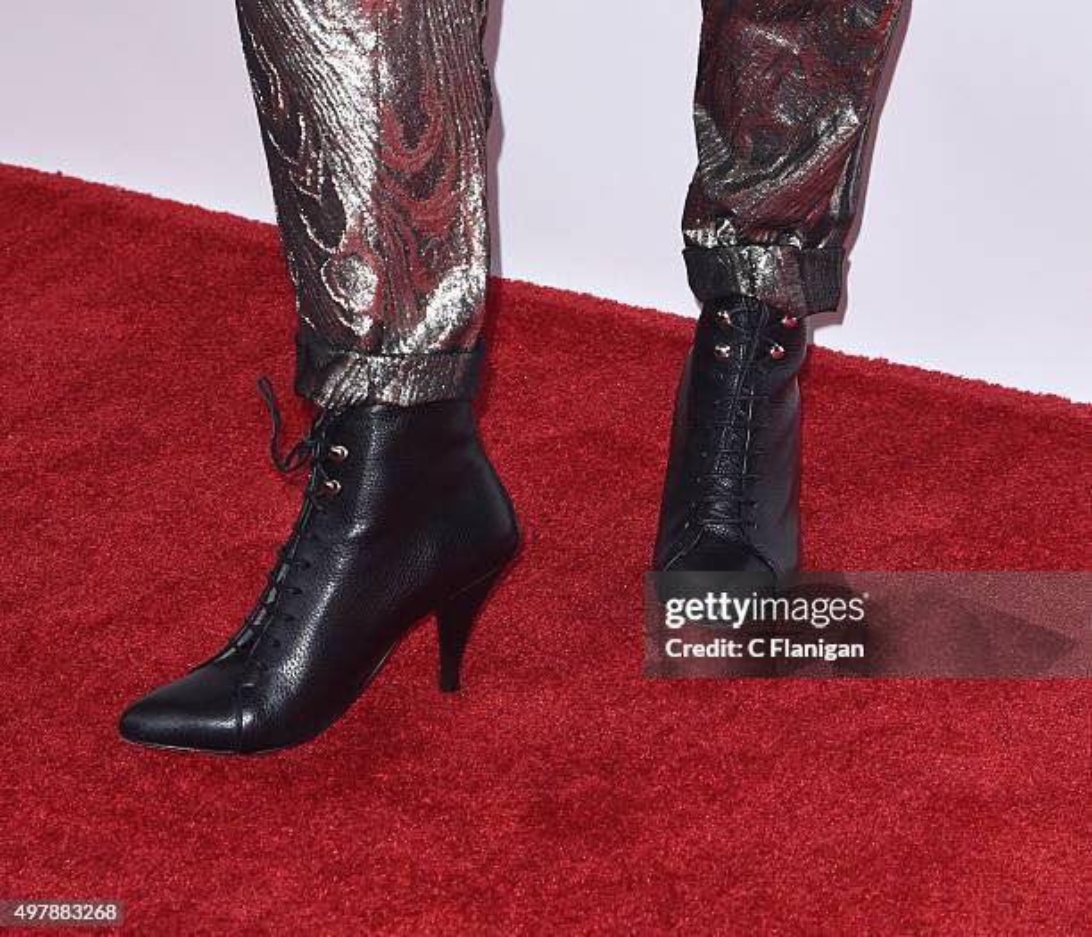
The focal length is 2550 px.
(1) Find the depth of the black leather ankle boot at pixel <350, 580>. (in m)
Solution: 1.533
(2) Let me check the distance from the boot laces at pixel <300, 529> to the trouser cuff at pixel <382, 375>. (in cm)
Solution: 11.5
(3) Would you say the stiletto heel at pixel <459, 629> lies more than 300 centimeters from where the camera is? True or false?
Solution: false
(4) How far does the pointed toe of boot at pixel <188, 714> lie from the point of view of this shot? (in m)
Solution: 1.517
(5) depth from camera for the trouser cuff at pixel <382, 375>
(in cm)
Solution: 149.4
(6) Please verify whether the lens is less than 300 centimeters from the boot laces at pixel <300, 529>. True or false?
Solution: true
